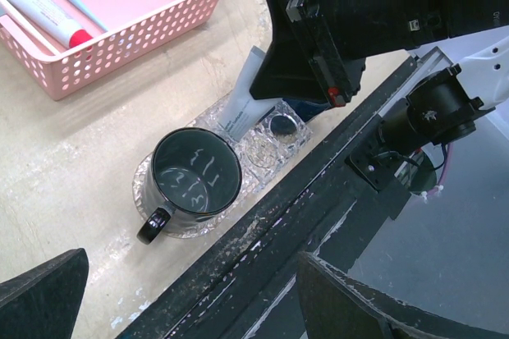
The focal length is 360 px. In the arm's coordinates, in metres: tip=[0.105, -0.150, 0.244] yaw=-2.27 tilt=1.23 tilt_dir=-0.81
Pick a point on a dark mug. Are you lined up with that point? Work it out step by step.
Dark mug: pixel (192, 184)
Where the gripper would land if lowered vertically: (126, 303)
Error right in the picture ≈ 0.062 m
Error up in the picture ≈ 0.134 m
Picture right, in the arm's axes = (cos(yaw), sin(yaw)) = (cos(-2.27), sin(-2.27)) = (-0.644, -0.765)
Picture up, in the arm's axes = (-sin(yaw), cos(yaw)) = (0.765, -0.644)
Move = error right · picture right + error up · picture up = 0.062 · (-0.644, -0.765) + 0.134 · (0.765, -0.644) = (0.063, -0.134) m
Target = tip + move = (0.105, -0.150) + (0.063, -0.134) = (0.168, -0.284) m
Distance to move = √(0.063² + (-0.134)²) = 0.148 m
Lined up (within 0.02 m)? 0.148 ≥ 0.02, so no
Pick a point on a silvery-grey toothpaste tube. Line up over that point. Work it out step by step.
Silvery-grey toothpaste tube: pixel (243, 111)
Where the gripper would land if lowered vertically: (126, 303)
Error right in the picture ≈ 0.082 m
Error up in the picture ≈ 0.172 m
Picture right, in the arm's axes = (cos(yaw), sin(yaw)) = (cos(-2.27), sin(-2.27)) = (-0.644, -0.765)
Picture up, in the arm's axes = (-sin(yaw), cos(yaw)) = (0.765, -0.644)
Move = error right · picture right + error up · picture up = 0.082 · (-0.644, -0.765) + 0.172 · (0.765, -0.644) = (0.079, -0.173) m
Target = tip + move = (0.105, -0.150) + (0.079, -0.173) = (0.184, -0.323) m
Distance to move = √(0.079² + (-0.173)²) = 0.190 m
Already lined up (within 0.02 m)? 0.190 ≥ 0.02, so no
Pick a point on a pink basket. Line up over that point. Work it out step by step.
Pink basket: pixel (64, 71)
Where the gripper would land if lowered vertically: (126, 303)
Error right in the picture ≈ -0.091 m
Error up in the picture ≈ 0.224 m
Picture right, in the arm's axes = (cos(yaw), sin(yaw)) = (cos(-2.27), sin(-2.27)) = (-0.644, -0.765)
Picture up, in the arm's axes = (-sin(yaw), cos(yaw)) = (0.765, -0.644)
Move = error right · picture right + error up · picture up = -0.091 · (-0.644, -0.765) + 0.224 · (0.765, -0.644) = (0.230, -0.075) m
Target = tip + move = (0.105, -0.150) + (0.230, -0.075) = (0.335, -0.225) m
Distance to move = √(0.230² + (-0.075)²) = 0.242 m
Already lined up (within 0.02 m)? 0.242 ≥ 0.02, so no
